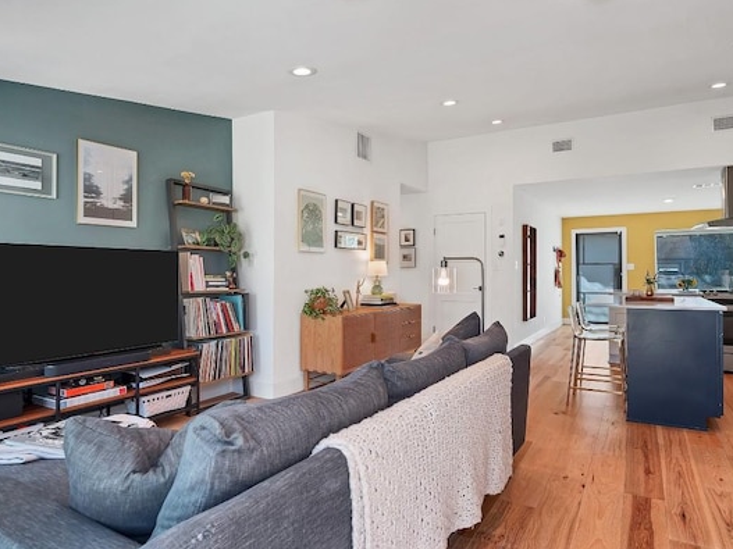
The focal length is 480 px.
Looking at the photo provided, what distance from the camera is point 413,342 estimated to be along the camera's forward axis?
5.39 metres

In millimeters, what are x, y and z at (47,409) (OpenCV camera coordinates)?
(-1974, 838, 3140)

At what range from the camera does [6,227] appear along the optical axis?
3.31 metres

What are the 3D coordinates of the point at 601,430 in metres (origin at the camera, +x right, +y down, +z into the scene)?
(1.66, 1.10, 3.35)

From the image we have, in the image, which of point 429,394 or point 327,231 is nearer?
point 429,394

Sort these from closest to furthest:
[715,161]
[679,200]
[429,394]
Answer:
[429,394] → [715,161] → [679,200]

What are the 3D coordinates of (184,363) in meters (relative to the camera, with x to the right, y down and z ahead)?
(-1.44, 0.70, 3.94)

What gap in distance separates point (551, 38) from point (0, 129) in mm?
3639

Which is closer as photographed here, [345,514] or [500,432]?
[345,514]

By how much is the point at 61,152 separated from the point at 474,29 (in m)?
2.98

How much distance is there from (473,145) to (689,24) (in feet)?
10.1

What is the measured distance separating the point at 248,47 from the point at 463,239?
3668mm

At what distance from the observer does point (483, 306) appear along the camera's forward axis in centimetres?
598

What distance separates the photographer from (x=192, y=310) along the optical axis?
4091 mm

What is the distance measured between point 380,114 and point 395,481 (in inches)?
158

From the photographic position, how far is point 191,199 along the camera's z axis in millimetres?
4352

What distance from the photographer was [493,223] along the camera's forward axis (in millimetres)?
5854

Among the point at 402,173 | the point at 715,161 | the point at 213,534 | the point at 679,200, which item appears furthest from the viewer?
the point at 679,200

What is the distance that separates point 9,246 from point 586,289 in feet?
30.1

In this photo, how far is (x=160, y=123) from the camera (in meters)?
4.22

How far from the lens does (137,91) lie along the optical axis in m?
3.83

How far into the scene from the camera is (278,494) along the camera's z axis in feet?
3.41

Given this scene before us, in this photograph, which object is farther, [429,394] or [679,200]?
[679,200]
